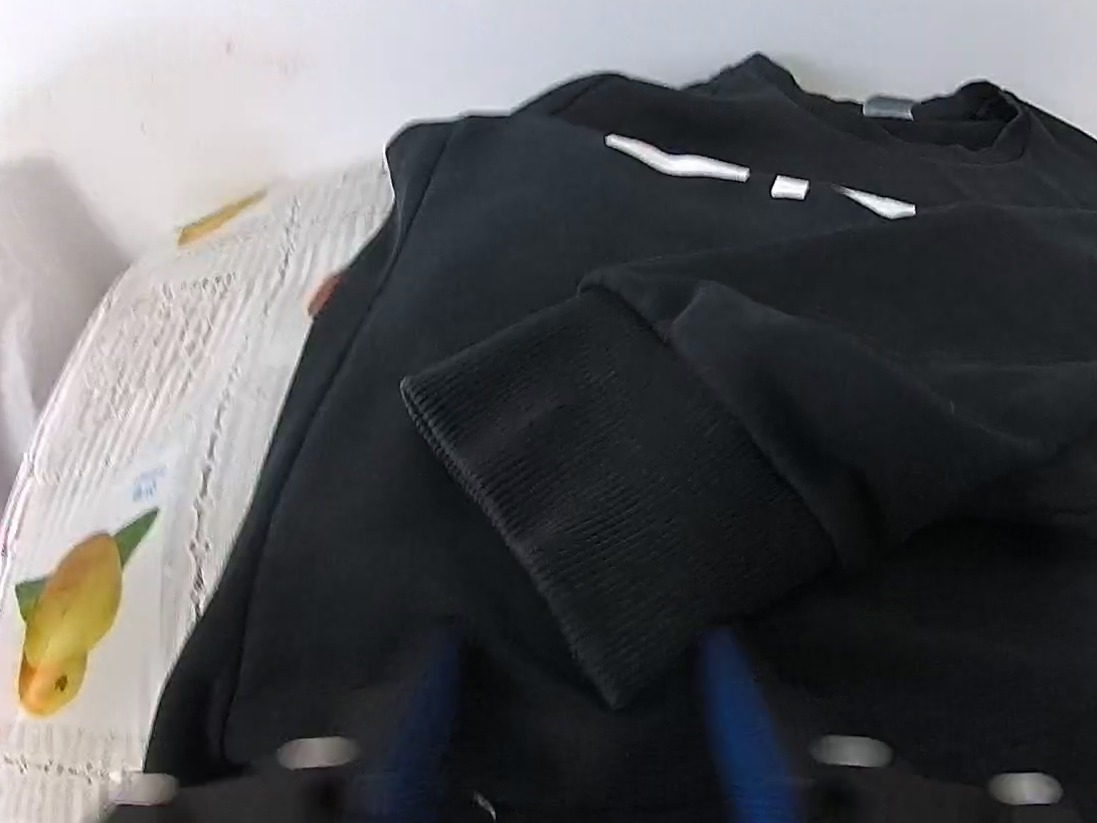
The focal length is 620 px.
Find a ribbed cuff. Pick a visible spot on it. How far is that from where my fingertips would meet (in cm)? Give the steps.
Where the fingertips would meet: at (581, 635), depth ≈ 13.1 cm
Ribbed cuff: at (592, 520), depth ≈ 12.1 cm
Forward = object depth − fingertip depth = 12.1 − 13.1 = -1.0 cm
Right of the fingertips ≈ 0.2 cm
Down from the fingertips ≈ -2.6 cm
Straight-line distance = √(forward² + right² + down²) = √((-1.0)² + 0.2² + (-2.6)²) = 2.8 cm
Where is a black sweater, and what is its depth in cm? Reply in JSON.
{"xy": [793, 400], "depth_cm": 12.5}
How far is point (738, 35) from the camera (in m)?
0.285
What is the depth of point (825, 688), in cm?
11.1
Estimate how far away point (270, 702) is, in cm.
10.9
